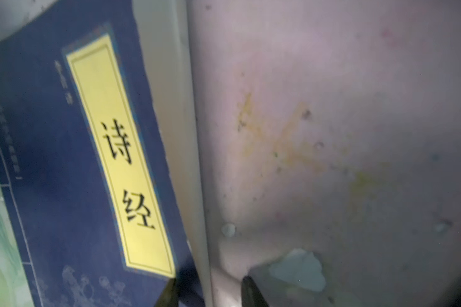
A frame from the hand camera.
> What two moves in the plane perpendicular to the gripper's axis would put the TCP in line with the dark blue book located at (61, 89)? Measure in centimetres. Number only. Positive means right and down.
-6.8, -7.3
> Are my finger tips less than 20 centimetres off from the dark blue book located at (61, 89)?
Yes.
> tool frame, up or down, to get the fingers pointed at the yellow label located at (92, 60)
up
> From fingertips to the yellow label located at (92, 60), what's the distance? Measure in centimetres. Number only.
10.1
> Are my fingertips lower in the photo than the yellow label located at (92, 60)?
Yes.
